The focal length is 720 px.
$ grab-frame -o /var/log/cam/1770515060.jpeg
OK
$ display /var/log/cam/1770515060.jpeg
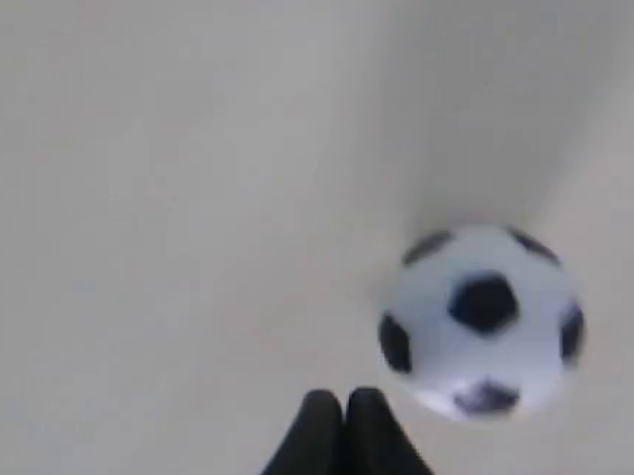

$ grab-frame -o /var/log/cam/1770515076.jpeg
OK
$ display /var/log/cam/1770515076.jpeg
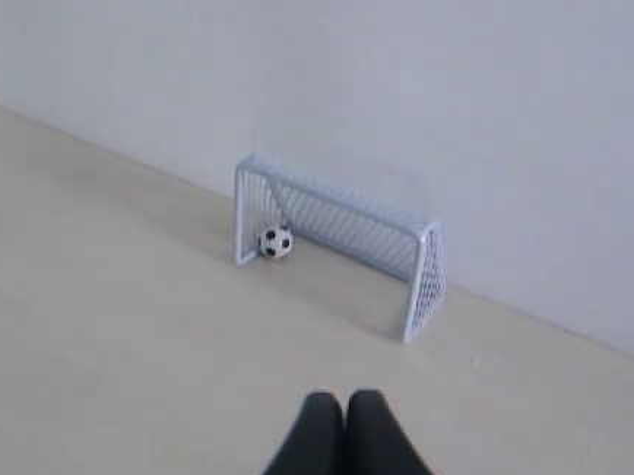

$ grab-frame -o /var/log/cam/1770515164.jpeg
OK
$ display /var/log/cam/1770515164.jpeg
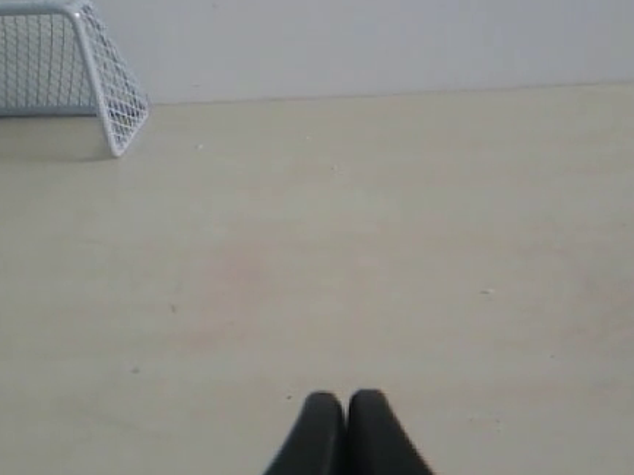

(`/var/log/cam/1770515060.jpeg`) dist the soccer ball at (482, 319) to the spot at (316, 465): 4.8 centimetres
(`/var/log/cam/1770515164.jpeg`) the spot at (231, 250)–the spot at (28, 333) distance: 13.0 centimetres
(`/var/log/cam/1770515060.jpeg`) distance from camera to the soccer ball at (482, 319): 12.5 centimetres
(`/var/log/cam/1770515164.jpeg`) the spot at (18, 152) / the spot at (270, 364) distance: 35.5 centimetres
